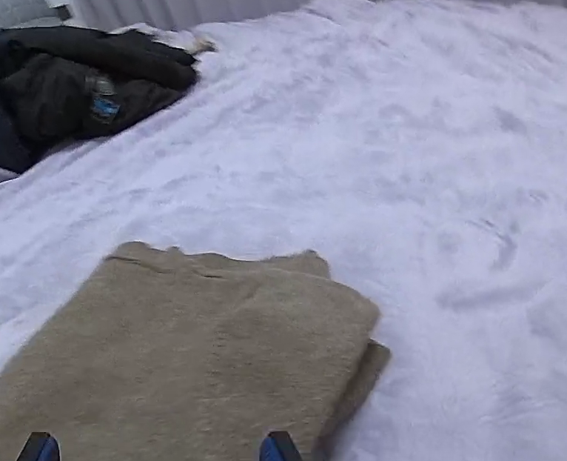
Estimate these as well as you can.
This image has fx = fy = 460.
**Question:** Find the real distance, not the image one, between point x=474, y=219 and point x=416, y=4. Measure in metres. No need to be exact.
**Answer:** ~1.20 metres

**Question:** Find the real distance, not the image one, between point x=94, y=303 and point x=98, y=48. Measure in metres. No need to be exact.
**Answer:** ~0.62 metres

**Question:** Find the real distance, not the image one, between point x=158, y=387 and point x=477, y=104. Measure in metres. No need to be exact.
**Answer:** ~0.54 metres

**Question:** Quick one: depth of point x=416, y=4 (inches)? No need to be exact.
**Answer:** That's 51 inches.

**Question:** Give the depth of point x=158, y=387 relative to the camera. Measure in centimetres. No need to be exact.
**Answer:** 22 centimetres from the camera.

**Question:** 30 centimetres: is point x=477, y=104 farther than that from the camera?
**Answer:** Yep

